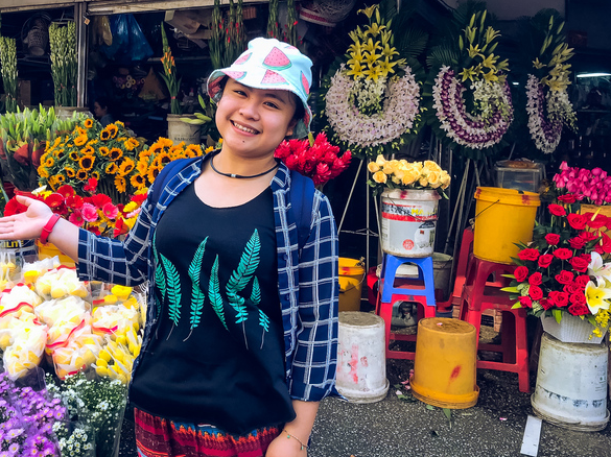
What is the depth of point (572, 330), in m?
3.215
